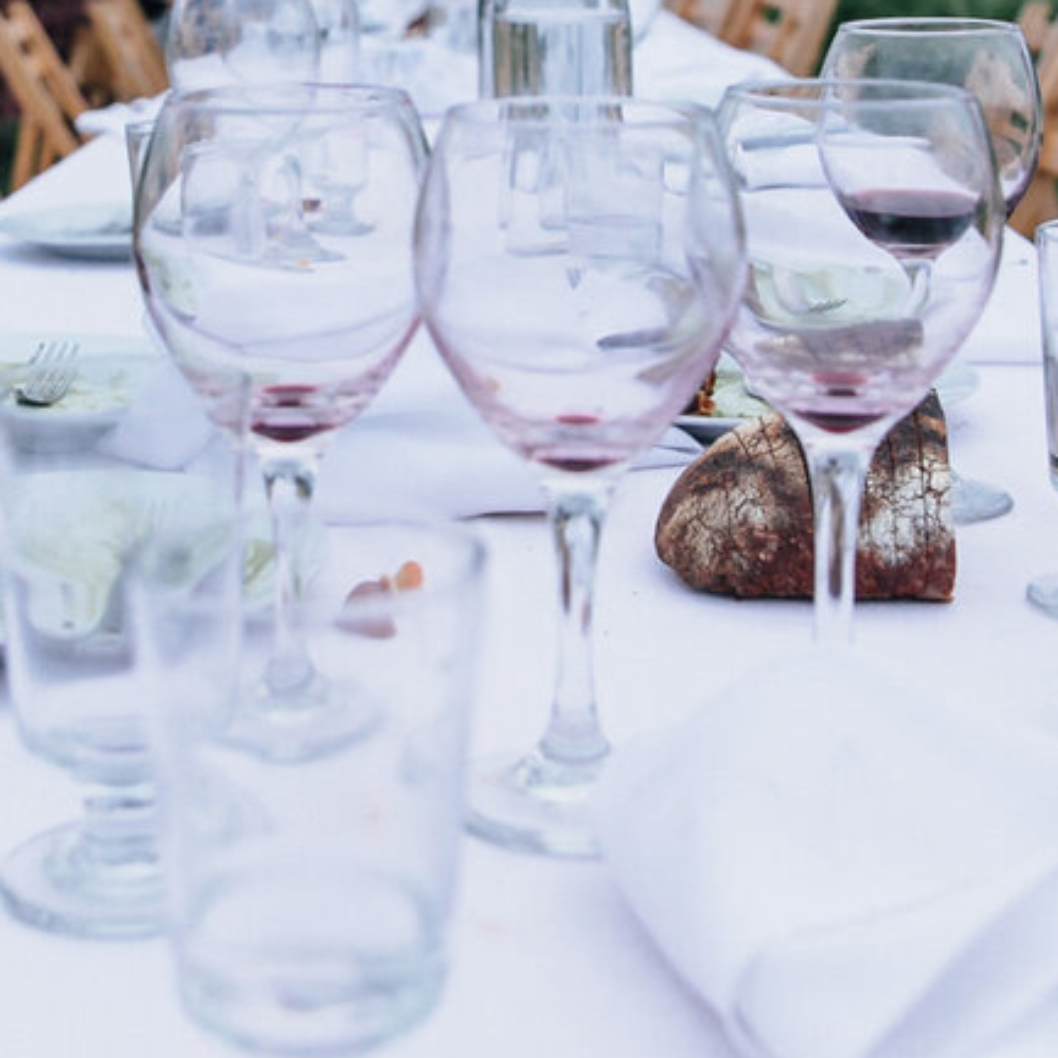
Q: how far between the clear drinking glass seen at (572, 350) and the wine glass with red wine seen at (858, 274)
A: 12.9 centimetres
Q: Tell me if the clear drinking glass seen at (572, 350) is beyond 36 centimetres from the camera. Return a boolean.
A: true
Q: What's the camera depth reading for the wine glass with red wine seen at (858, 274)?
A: 76.0 centimetres
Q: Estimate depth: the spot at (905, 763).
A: 67.3 centimetres
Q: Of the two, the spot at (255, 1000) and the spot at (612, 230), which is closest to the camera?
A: the spot at (255, 1000)
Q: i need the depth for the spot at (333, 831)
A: 53.1 centimetres
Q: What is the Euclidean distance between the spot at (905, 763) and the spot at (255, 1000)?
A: 23.3 centimetres
